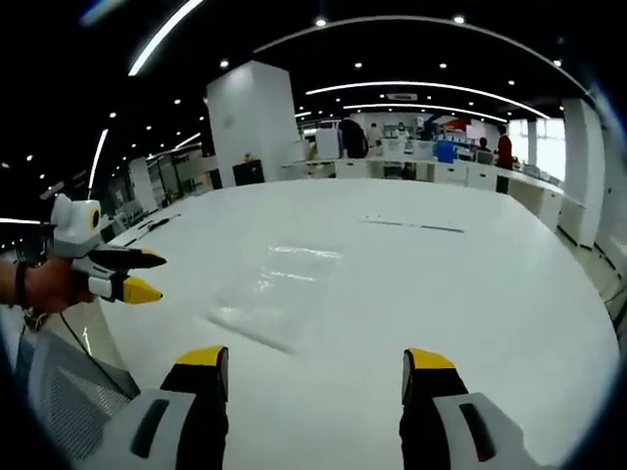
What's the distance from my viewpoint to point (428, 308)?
9.6 in
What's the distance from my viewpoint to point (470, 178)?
69.1 in
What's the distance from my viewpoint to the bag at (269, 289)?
13.0 in
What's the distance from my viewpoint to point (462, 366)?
6.1 in
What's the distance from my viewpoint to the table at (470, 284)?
10.3 in
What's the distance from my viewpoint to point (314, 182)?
43.9 in
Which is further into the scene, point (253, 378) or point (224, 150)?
point (224, 150)
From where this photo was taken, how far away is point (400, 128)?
176.2 in
